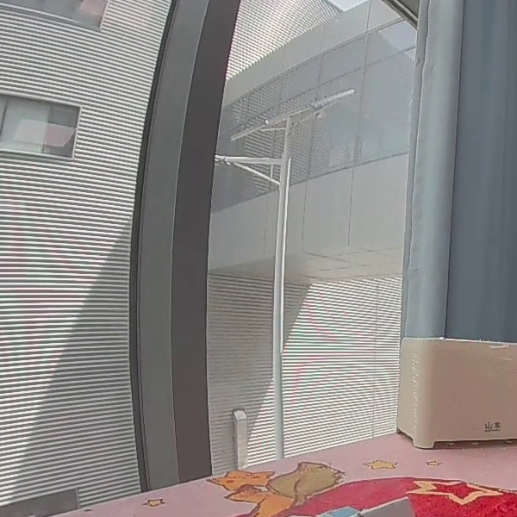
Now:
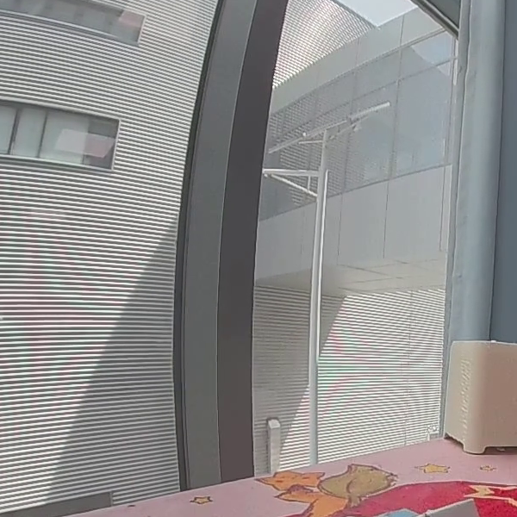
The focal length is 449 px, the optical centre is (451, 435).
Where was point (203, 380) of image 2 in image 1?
[159, 380]
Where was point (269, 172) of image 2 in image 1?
[231, 161]
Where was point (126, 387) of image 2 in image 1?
[86, 382]
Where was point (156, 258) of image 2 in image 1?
[115, 250]
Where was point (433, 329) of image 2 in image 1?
[398, 318]
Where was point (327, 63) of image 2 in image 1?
[293, 48]
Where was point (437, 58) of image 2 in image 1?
[403, 43]
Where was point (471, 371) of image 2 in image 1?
[421, 368]
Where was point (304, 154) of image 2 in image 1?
[267, 141]
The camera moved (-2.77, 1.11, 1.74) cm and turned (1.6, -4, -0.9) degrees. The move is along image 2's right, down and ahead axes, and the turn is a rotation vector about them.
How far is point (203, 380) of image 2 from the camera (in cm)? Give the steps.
Match in image 1: (159, 380)
Lens distortion: too large to triangulate
Depth ≈ 68.6 cm
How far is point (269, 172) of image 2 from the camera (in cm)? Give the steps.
Match in image 1: (231, 161)
Lens distortion: too large to triangulate
Depth ≈ 81.3 cm
